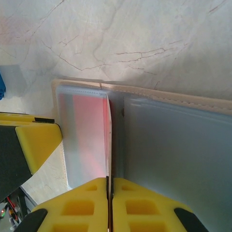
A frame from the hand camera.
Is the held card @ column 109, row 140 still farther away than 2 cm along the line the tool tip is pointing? yes
